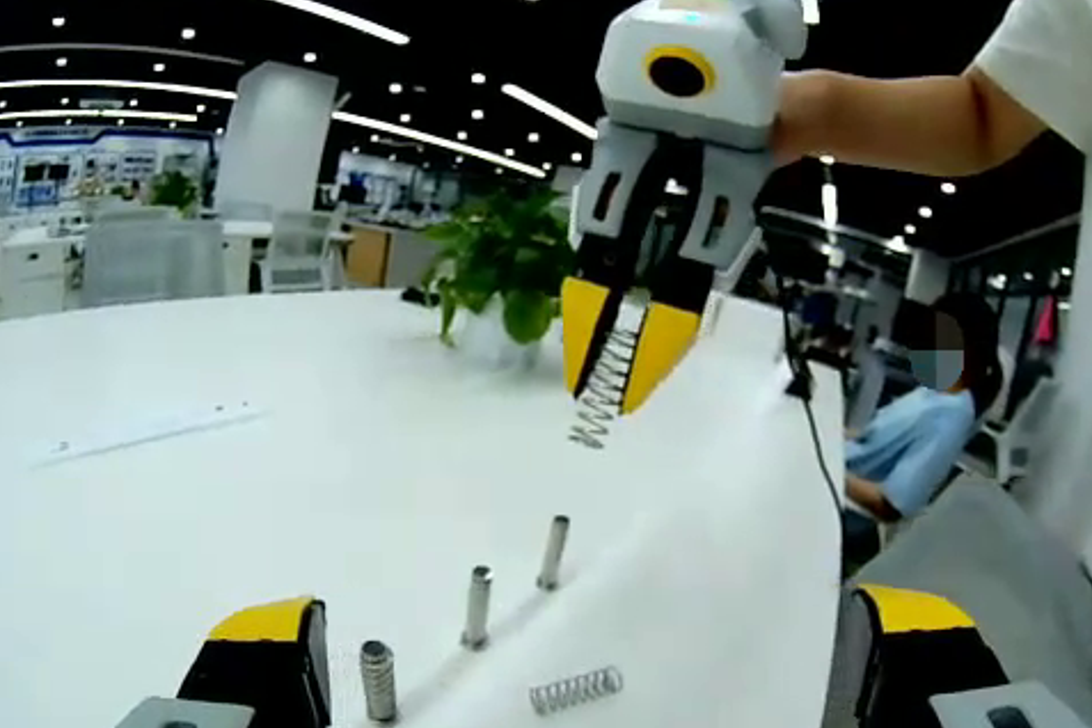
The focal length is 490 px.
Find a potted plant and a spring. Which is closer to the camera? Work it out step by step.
Potted plant: pixel (504, 259), depth ≈ 72.2 cm
Spring: pixel (600, 683), depth ≈ 24.4 cm
Comparison: 24.4 < 72.2
Answer: spring
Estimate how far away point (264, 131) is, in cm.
413.5
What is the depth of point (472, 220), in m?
0.76
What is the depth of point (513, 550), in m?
0.36
